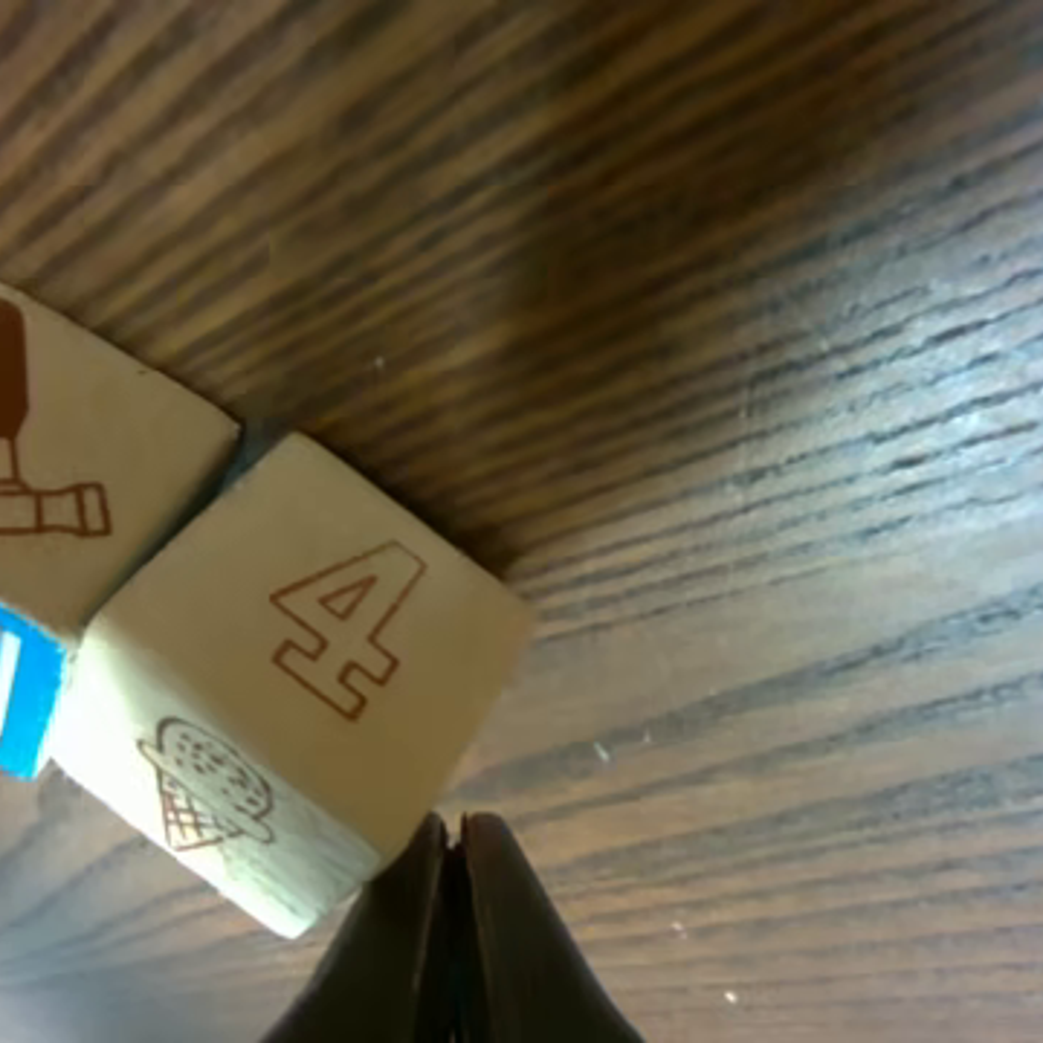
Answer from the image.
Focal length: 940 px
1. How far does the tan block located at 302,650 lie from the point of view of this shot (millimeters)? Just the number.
84
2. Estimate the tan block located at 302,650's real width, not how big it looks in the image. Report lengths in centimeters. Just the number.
3
